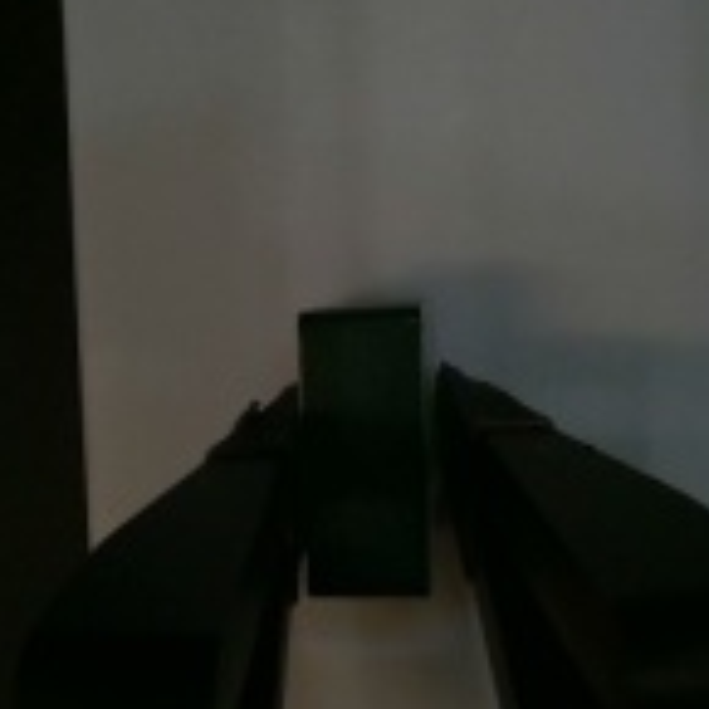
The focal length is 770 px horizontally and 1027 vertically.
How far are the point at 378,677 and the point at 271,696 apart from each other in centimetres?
5.2

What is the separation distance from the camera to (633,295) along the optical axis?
15.0 centimetres

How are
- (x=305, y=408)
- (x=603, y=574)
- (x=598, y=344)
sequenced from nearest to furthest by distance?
(x=603, y=574) → (x=305, y=408) → (x=598, y=344)

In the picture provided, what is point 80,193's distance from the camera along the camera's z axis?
0.17m

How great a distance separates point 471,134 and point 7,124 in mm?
104

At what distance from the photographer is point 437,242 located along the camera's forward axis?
0.16 meters

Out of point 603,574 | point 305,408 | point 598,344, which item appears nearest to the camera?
point 603,574

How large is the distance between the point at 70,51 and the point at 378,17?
0.07 metres

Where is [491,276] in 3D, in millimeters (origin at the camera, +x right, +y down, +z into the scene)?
(27, -12, 155)

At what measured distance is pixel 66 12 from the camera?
166mm

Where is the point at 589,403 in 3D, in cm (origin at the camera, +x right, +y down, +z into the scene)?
(4.6, 0.7, 15.2)

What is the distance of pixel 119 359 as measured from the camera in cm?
17.0

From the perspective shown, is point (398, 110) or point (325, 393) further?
point (398, 110)

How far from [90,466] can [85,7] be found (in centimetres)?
7.7

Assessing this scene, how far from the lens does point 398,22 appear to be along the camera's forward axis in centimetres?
15.4

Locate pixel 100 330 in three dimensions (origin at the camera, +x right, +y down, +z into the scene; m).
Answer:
(-0.057, -0.004, 0.170)

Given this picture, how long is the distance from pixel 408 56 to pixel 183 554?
0.317 feet

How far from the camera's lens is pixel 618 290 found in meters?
0.15

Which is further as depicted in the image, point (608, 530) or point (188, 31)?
point (188, 31)

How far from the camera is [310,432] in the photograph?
124mm

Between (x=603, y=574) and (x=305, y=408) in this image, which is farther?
(x=305, y=408)

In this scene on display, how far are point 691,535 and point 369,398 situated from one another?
0.174 feet

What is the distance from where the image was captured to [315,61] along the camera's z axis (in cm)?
15.8
